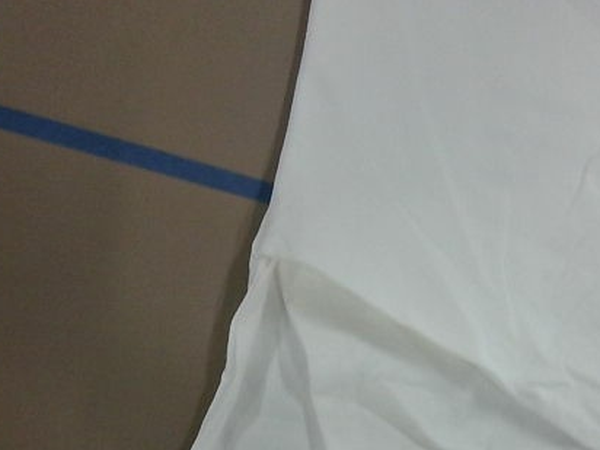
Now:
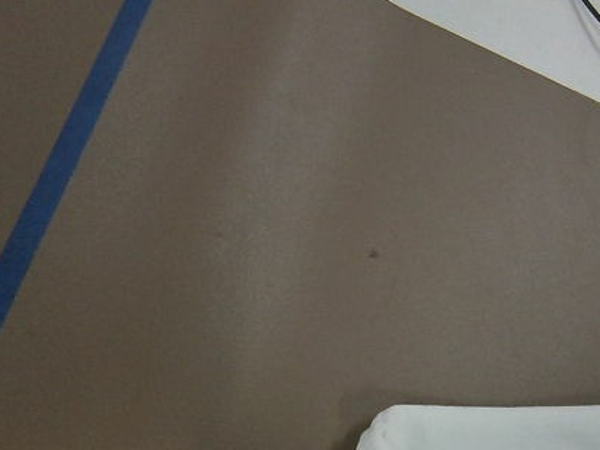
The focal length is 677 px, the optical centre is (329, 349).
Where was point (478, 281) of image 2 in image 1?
out of view
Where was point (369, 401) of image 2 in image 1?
out of view
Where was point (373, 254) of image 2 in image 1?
out of view
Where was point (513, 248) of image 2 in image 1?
out of view
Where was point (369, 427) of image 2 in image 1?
out of view
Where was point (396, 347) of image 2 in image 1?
out of view
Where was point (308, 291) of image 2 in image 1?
out of view
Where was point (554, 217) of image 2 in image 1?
out of view
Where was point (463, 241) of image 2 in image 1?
out of view
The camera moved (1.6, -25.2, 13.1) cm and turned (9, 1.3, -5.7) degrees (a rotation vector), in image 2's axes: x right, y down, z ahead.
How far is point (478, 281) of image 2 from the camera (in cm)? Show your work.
In image 1: out of view, so can't triangulate
Estimated depth: about 28.1 cm
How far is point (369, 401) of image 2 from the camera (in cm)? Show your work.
In image 1: out of view, so can't triangulate
Estimated depth: about 25.6 cm
